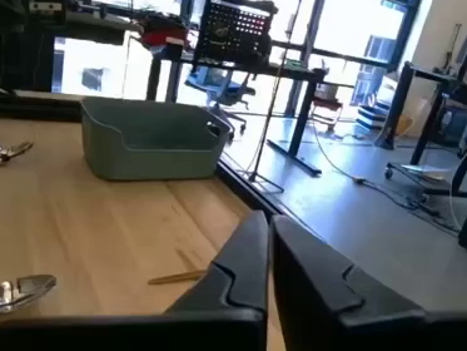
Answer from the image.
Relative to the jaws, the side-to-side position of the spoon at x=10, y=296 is 18.4 cm to the left.
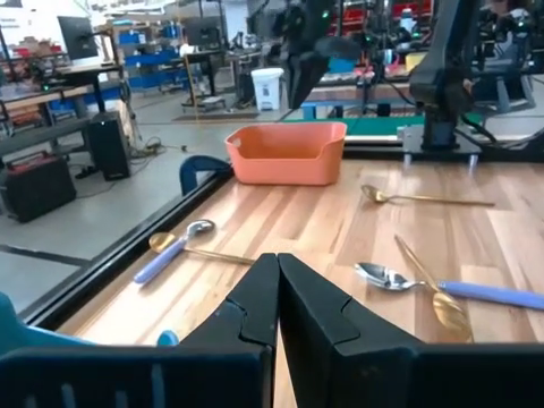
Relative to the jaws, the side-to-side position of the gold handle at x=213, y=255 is 5.0 cm to the left.
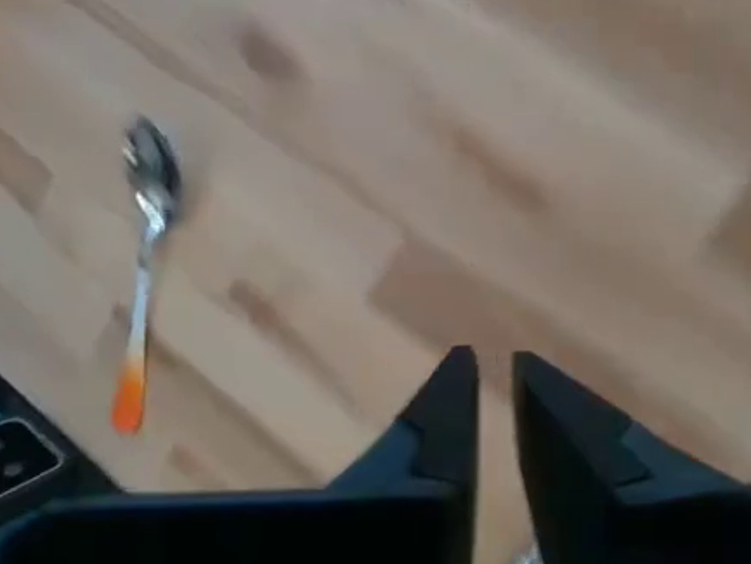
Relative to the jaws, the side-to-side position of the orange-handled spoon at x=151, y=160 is 16.7 cm to the left.
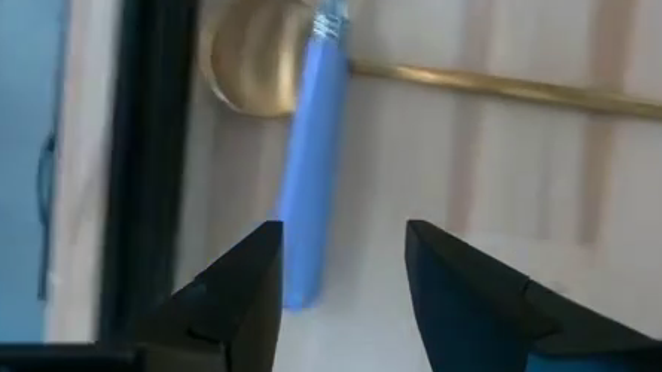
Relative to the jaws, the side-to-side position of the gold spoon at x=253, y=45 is 2.5 cm to the left.
